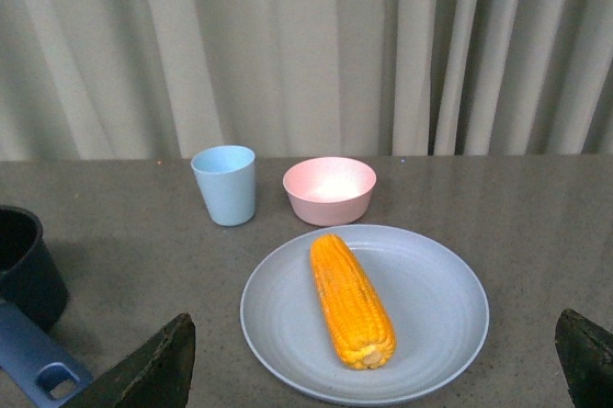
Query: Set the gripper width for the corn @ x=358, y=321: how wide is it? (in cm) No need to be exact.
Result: About 5cm
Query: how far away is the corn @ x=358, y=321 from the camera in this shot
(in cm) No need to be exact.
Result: About 35cm
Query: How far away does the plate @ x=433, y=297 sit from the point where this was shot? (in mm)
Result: About 438mm
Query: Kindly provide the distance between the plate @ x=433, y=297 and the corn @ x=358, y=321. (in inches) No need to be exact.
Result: About 5in
